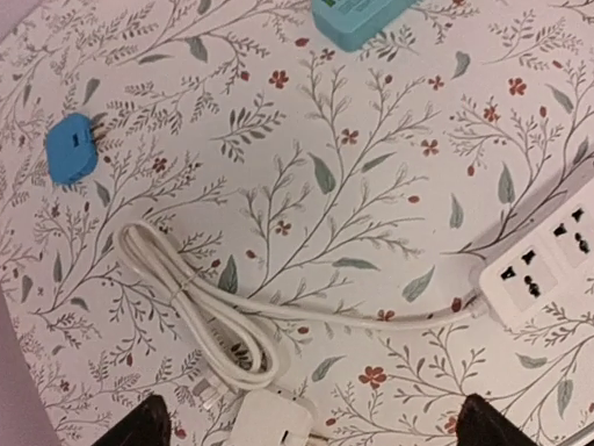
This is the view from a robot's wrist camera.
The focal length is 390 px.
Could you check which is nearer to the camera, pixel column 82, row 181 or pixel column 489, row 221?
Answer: pixel column 489, row 221
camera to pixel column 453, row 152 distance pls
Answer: about 28.1 centimetres
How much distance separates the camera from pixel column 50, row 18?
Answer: about 39.9 centimetres
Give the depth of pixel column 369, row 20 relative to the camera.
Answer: about 27.8 centimetres
